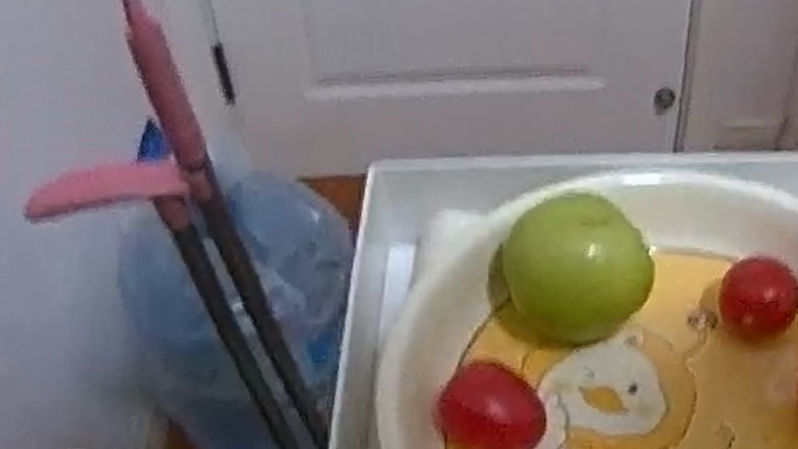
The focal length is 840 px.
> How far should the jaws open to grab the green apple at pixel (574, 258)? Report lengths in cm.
5.0 centimeters
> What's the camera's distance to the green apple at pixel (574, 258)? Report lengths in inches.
10.8 inches
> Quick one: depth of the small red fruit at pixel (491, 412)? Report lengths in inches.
10.1 inches
